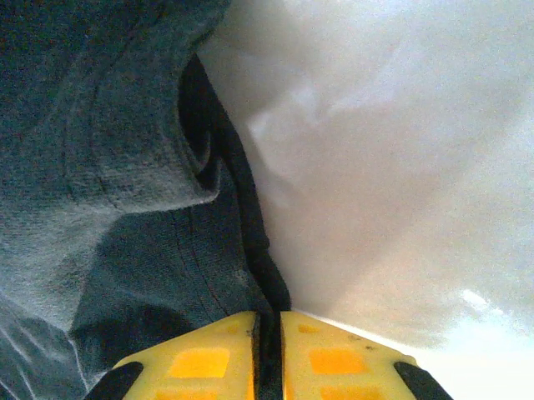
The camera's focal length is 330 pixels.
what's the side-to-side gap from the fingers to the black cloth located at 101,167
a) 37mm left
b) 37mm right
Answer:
a
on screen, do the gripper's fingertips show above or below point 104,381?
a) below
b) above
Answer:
b
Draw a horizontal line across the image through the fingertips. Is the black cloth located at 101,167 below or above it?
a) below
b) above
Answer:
b
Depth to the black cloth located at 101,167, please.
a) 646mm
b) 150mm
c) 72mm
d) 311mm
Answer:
c
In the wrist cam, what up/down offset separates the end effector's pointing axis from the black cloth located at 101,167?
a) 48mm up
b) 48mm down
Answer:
a
